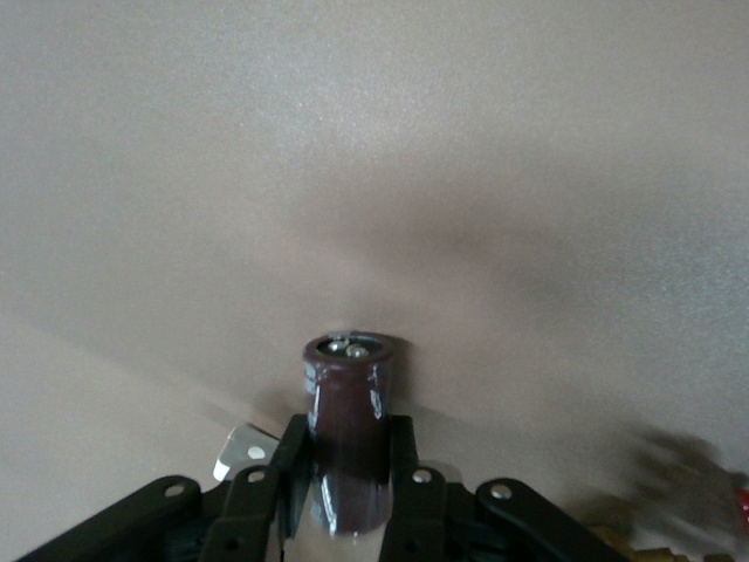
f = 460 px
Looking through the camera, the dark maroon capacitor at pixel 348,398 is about 14 cm away.
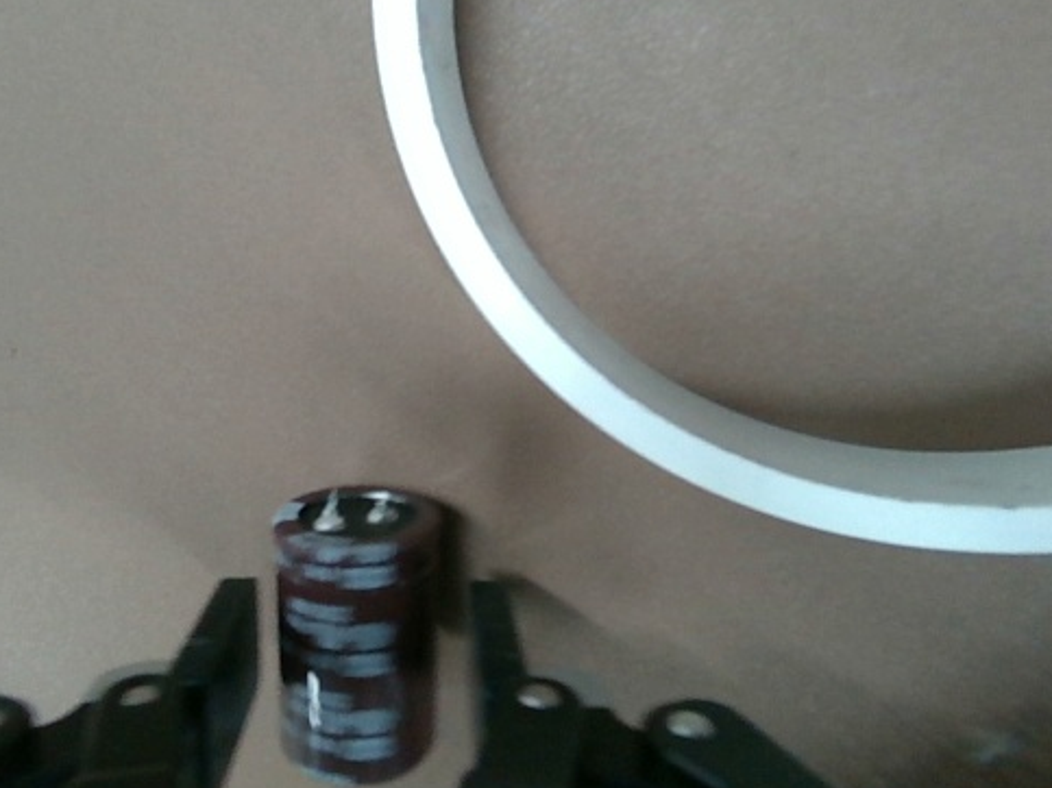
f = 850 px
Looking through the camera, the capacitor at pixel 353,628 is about 14 cm away.
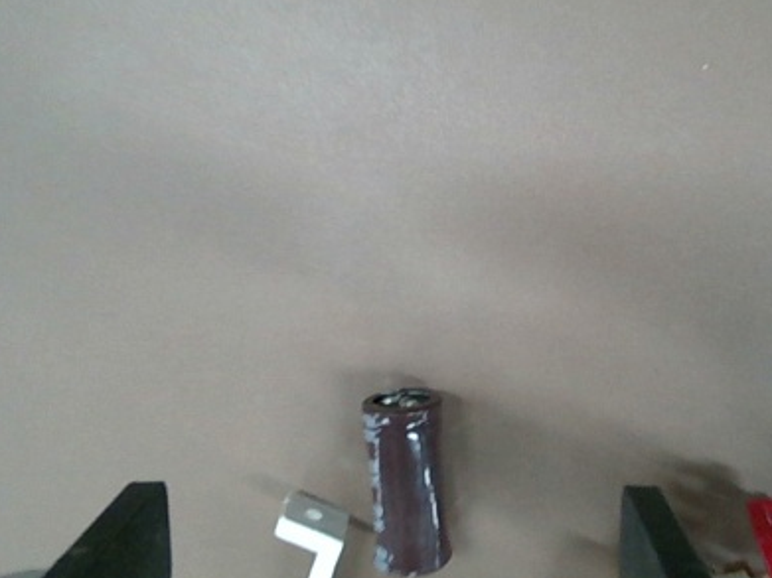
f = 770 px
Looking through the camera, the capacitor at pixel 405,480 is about 27 cm away.
